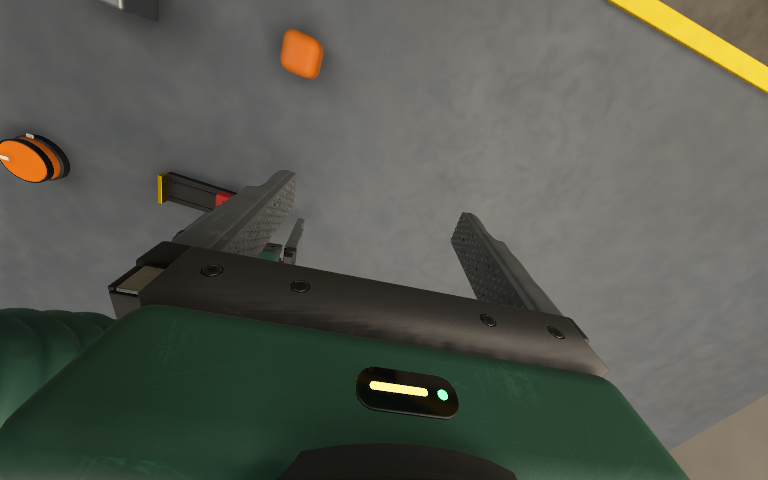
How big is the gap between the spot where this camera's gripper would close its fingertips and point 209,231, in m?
0.107

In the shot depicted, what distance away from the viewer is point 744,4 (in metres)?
1.013

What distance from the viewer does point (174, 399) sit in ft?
0.131

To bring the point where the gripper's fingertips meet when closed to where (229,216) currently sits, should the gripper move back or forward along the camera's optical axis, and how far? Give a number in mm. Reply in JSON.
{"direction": "back", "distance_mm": 77}

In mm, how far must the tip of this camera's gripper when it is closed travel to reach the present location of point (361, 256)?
343

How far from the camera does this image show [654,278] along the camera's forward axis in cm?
55.6

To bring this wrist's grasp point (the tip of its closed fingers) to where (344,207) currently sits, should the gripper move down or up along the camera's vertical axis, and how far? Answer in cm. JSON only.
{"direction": "up", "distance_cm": 3.5}

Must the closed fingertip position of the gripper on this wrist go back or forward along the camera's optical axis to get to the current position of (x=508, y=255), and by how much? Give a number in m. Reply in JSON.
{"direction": "back", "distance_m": 0.044}

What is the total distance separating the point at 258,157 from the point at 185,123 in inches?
4.26

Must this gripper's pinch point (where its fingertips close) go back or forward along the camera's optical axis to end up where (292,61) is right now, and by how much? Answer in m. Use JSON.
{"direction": "forward", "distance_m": 0.146}

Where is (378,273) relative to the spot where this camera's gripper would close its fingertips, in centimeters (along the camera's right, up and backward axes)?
(-0.7, -8.7, -35.6)

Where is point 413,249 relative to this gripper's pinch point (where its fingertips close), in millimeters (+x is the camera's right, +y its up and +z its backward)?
(59, -39, -331)

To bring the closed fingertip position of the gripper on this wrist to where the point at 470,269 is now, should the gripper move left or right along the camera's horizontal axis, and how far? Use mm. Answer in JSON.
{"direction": "right", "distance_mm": 53}

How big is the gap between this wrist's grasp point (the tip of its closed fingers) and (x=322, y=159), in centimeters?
28.5

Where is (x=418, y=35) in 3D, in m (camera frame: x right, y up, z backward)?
(0.045, 0.267, -0.357)

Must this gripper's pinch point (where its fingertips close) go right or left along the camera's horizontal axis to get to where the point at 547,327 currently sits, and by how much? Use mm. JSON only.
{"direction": "right", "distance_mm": 50}

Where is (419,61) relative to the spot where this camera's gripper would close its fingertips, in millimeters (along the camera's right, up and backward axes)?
(52, 221, -186)

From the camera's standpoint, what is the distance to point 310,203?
18.41 inches

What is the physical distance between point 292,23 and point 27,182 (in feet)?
1.656

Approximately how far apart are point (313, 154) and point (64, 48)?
337 millimetres
